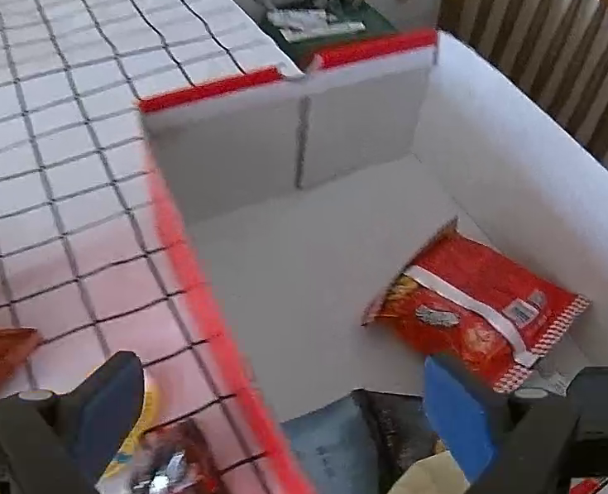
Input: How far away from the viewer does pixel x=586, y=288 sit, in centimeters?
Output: 34
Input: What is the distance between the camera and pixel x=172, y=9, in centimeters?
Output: 59
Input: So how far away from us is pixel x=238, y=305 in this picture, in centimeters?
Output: 37
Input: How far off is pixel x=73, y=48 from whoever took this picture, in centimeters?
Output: 53
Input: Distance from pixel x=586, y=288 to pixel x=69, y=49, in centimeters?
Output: 48
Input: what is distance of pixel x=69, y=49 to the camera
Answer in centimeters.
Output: 53
